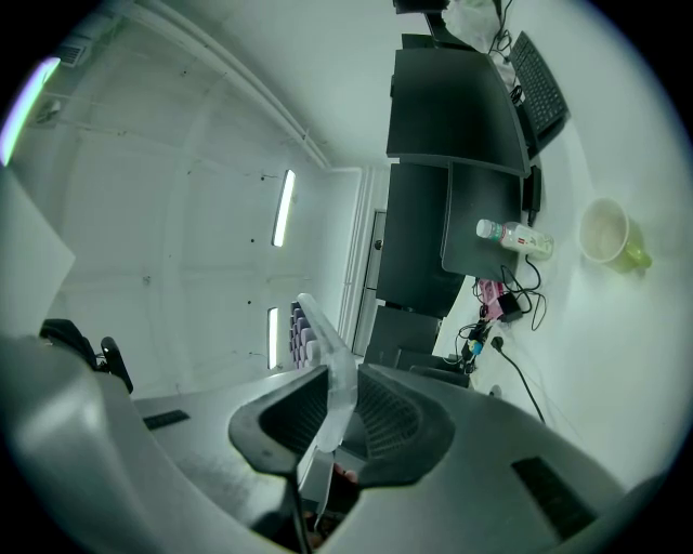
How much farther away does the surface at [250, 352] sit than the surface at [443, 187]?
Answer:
223cm
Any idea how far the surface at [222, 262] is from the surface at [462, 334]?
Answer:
275cm
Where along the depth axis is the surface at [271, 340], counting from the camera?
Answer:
242cm
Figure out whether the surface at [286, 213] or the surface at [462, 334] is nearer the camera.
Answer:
the surface at [462, 334]
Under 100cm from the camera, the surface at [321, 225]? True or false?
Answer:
false
